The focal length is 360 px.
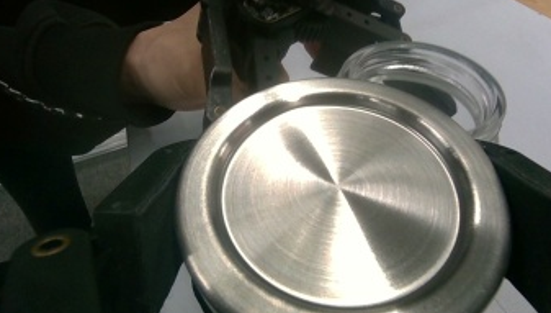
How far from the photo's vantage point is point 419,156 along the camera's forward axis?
0.248 ft

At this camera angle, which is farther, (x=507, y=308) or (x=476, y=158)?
(x=507, y=308)

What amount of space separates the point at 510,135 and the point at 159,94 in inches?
11.22

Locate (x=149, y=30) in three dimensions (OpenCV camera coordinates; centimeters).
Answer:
(-8.0, -8.0, 22.8)

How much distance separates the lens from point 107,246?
6.6cm

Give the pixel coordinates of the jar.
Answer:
[430, 77]

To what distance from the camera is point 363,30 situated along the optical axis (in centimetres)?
17.7

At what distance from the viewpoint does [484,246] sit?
65 mm

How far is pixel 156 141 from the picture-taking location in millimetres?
329

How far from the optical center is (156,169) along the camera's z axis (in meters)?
0.08

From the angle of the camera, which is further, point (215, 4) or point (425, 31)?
point (425, 31)

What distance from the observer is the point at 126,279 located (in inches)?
2.66

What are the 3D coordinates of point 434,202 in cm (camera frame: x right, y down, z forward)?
(3.2, 0.9, 7.0)

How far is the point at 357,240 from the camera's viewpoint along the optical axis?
2.70 inches

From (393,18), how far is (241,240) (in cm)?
16.7

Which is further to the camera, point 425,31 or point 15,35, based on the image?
point 425,31

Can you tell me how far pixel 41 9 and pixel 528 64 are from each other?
43.8 cm

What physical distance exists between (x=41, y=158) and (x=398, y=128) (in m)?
0.44
